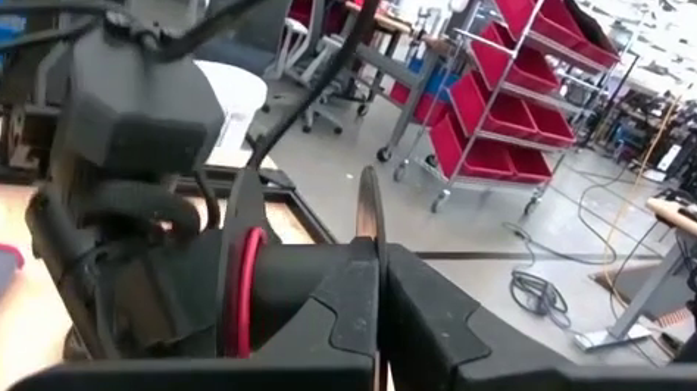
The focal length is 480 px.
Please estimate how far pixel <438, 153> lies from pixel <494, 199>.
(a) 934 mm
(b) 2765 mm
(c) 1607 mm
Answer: (a)
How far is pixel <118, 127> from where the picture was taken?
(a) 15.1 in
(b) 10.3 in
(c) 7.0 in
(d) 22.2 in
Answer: (c)
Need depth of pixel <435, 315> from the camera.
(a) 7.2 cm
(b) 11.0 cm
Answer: (a)
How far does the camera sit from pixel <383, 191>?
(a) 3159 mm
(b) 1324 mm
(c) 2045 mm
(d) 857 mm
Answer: (a)
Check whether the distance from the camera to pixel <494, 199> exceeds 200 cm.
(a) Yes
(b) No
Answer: (a)
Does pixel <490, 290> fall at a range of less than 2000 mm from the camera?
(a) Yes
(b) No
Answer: (b)
